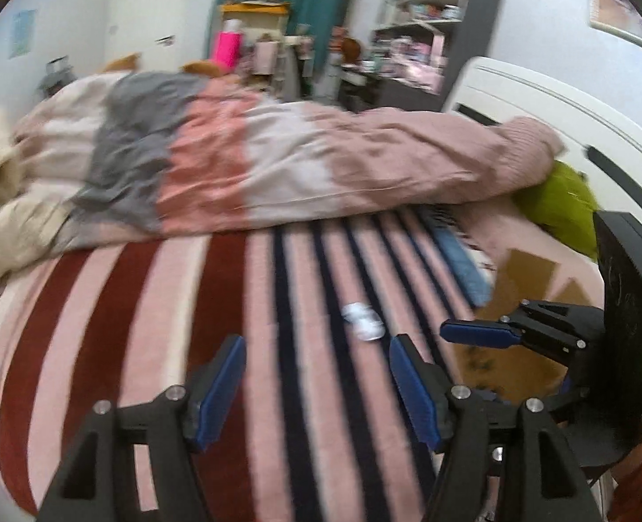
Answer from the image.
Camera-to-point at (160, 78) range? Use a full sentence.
The range from the camera to the point at (160, 78) is 41.7 centimeters.
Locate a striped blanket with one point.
(231, 322)
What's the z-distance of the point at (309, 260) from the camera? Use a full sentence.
Relative to the camera, the point at (309, 260) sits at a depth of 44.2 centimeters.
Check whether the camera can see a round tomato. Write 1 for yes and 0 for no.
0
